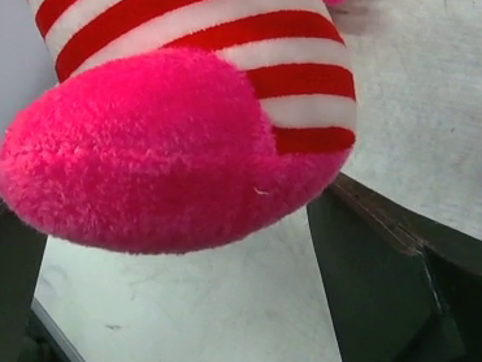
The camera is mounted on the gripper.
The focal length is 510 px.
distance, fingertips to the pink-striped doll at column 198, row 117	0.073 meters
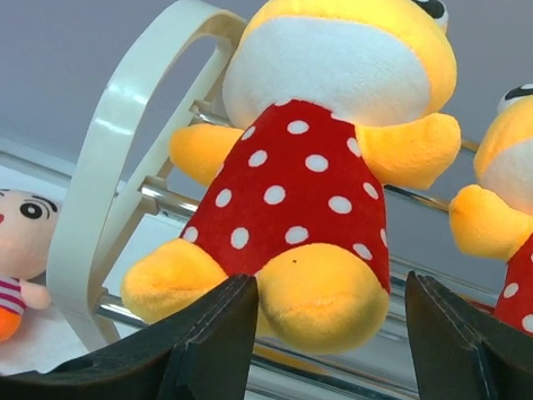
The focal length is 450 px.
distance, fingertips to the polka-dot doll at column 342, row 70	0.085 meters
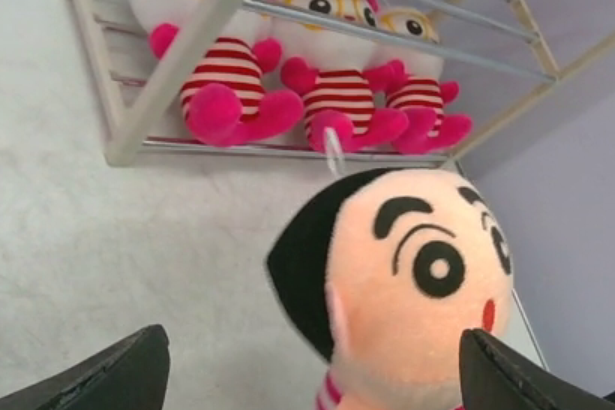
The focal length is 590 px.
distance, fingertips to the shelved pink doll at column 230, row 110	0.349 meters
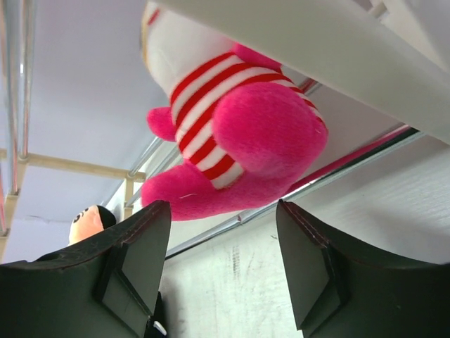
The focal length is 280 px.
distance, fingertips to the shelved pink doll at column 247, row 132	0.050 meters
